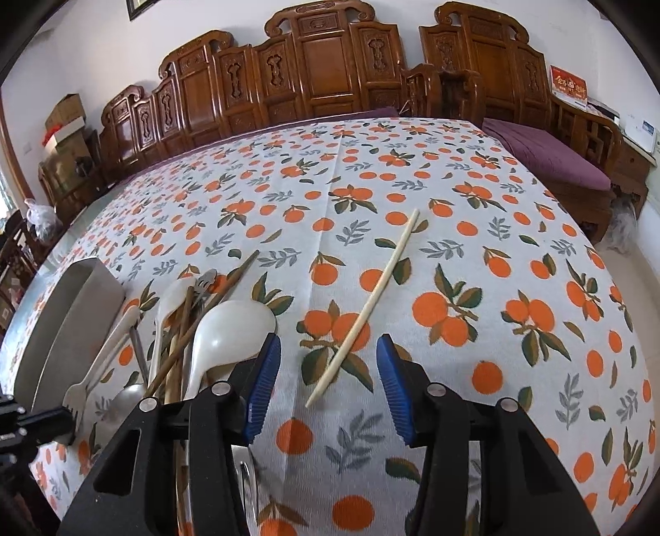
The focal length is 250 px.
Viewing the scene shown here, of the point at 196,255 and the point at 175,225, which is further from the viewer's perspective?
the point at 175,225

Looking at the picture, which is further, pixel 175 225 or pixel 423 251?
pixel 175 225

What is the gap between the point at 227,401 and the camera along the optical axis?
75mm

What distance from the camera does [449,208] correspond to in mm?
227

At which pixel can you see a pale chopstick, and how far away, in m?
(371, 304), 0.170 m

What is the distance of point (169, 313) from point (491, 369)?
0.751ft

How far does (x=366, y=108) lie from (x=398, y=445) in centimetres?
122.2

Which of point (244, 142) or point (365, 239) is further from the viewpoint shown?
point (244, 142)

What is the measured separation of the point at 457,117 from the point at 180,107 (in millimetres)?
1404

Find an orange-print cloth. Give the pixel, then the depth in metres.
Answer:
[454,247], 0.192 metres

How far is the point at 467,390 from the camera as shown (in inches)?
4.67

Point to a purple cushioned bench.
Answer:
[549,152]

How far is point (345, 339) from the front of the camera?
0.508 ft

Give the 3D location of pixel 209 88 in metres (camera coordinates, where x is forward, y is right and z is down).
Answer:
(0.962, -0.634, -1.014)

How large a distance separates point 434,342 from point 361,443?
0.07m

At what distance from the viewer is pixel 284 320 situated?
6.79 inches

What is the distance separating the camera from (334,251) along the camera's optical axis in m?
0.21

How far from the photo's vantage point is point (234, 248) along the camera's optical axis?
0.24m

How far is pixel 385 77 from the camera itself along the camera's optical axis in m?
0.86

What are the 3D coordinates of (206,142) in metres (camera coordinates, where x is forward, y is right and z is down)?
(1.144, -0.678, -0.750)
